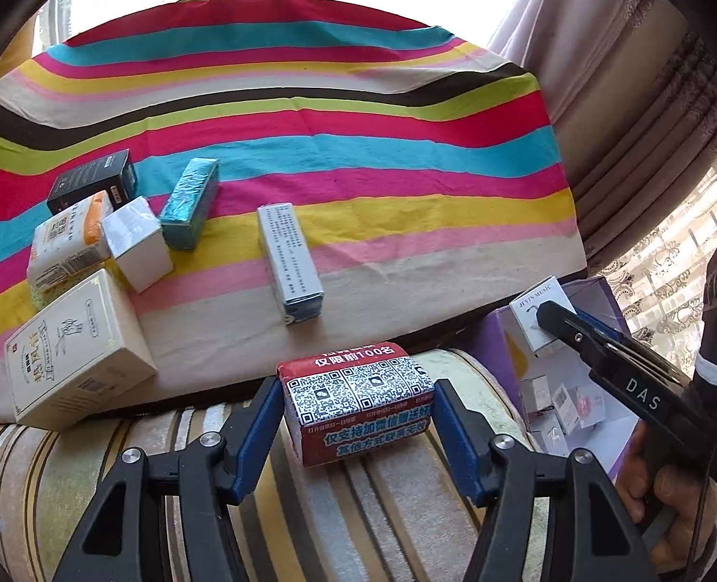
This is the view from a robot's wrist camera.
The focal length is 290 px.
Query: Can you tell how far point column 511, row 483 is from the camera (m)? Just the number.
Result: 0.053
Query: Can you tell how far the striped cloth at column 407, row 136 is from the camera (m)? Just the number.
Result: 0.340
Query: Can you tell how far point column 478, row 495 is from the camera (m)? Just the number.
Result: 0.058
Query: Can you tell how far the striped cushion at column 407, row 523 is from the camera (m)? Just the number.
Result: 0.090
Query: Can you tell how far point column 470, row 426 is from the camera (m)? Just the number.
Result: 0.080
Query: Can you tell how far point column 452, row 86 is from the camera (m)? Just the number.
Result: 0.390
